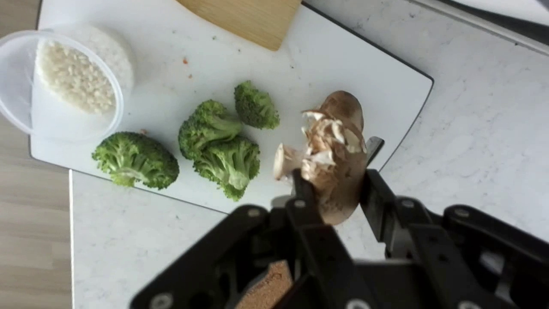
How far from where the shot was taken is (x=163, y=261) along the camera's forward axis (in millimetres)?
372

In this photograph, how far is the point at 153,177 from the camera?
258 mm

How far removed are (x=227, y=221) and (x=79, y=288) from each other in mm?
375

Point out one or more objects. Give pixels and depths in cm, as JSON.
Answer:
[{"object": "wooden spatula", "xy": [253, 21], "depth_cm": 22.3}, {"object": "brown mushroom", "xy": [336, 188], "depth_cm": 14.9}, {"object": "board", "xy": [382, 94], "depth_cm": 27.7}]

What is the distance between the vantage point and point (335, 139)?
0.481 feet

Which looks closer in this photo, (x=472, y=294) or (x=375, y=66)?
(x=472, y=294)

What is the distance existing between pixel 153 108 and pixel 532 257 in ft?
0.816

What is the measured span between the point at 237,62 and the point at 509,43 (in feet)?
0.769

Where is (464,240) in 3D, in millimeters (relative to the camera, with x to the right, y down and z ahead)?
(68, 31, 115)

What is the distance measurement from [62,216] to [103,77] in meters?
1.595

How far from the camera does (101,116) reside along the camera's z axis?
22.3cm

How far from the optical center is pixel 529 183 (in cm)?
37.5

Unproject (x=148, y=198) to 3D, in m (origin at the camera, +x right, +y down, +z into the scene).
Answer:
(-0.130, 0.043, 0.318)

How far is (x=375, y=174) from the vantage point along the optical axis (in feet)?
0.519

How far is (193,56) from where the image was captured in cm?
23.7

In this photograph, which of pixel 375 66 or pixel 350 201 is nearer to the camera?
pixel 350 201

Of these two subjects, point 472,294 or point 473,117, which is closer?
point 472,294

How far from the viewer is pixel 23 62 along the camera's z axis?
0.195 meters
